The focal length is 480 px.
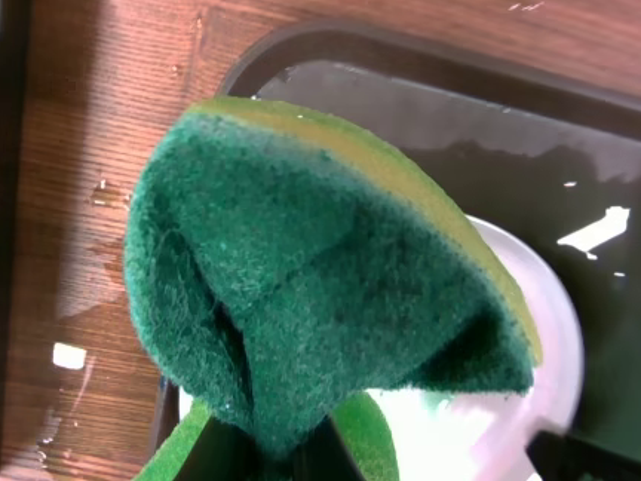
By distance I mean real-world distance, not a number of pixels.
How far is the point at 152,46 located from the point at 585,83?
0.184m

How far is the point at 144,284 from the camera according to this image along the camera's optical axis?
6.3 cm

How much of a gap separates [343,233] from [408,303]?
1.4 cm

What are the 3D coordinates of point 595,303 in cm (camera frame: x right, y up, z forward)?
(13.6, -3.1, 25.2)

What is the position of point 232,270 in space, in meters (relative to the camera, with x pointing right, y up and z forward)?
(-0.012, -0.004, 0.066)

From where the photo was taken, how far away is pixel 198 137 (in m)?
0.060

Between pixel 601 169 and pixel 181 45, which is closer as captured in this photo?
pixel 181 45

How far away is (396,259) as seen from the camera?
0.068 m

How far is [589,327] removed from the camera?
25.6cm

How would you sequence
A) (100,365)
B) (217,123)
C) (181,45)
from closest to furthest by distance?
(217,123) < (181,45) < (100,365)

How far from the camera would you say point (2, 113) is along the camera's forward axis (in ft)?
0.545

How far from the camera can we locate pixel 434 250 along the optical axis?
6.8cm

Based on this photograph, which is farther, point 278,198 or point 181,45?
point 181,45

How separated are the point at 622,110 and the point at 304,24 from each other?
14.2 cm

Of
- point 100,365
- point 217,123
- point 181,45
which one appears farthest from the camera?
point 100,365

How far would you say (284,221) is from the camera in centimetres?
6.4

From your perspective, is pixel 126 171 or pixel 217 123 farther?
pixel 126 171

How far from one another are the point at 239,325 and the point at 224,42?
15.4 centimetres

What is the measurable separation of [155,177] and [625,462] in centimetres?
24.8

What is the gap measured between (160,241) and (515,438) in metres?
0.252

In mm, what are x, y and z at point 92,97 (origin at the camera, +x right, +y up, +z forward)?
(-93, 58, 187)

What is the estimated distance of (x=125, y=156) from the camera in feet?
0.641

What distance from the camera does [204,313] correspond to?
68mm
